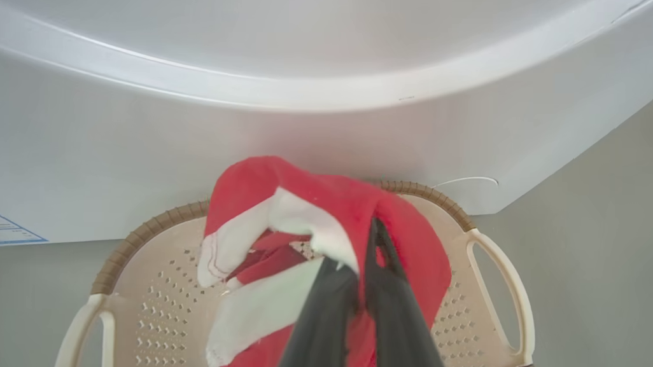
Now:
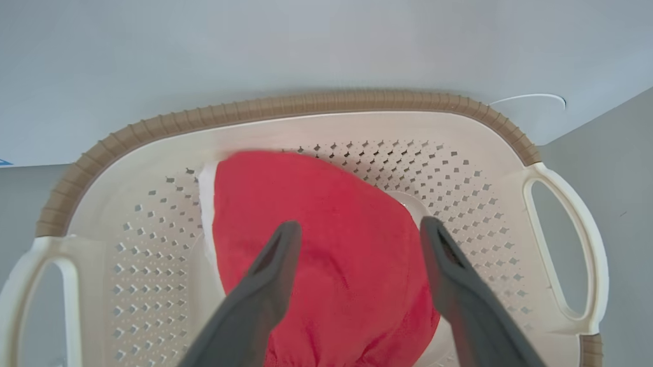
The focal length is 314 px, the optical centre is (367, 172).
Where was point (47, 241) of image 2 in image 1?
[99, 297]
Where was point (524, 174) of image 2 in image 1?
[465, 238]
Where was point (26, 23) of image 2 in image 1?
[116, 147]
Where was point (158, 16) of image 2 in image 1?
[202, 141]
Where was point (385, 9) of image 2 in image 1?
[348, 131]
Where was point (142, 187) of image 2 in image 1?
[166, 257]
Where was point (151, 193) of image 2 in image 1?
[171, 262]
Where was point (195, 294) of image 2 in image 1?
[196, 355]
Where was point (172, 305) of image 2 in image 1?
[176, 364]
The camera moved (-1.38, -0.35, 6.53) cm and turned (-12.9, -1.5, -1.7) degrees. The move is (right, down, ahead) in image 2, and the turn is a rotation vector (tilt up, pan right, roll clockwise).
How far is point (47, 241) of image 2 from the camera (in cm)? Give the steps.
Match in image 1: (99, 297)
Lens distortion: too large to triangulate
Depth ~ 14.1 cm
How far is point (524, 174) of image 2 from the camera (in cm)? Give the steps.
Match in image 1: (465, 238)
Lens distortion: small
Corrected for the turn = (465, 238) rotated by (12.9, 1.5, 1.7) degrees = (471, 170)
Disparity in x = 471 - 524 = -53 px
Pixels from centre = 471 - 367 = 104 px
Depth = (focal length * move right - pixels from centre * move ahead) / disparity = (314 * (-1.38) - 104 * 6.53) / (-53) = (-433.32 - 679.12) / (-53) = -1112.44 / (-53) = 21.0 cm
